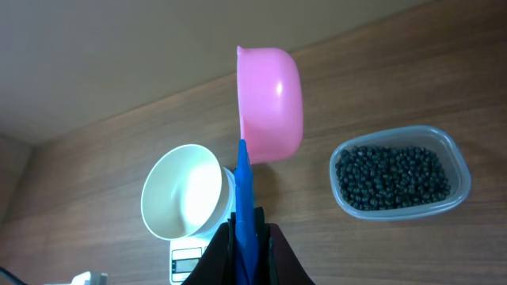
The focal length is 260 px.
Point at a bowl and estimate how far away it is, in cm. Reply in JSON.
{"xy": [426, 137], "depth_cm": 35.3}
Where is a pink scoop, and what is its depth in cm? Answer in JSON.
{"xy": [270, 100], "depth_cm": 12.0}
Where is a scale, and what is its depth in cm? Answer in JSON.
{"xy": [187, 248], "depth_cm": 47.5}
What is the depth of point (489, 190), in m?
0.349
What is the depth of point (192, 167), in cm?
50.5
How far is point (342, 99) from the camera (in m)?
0.499
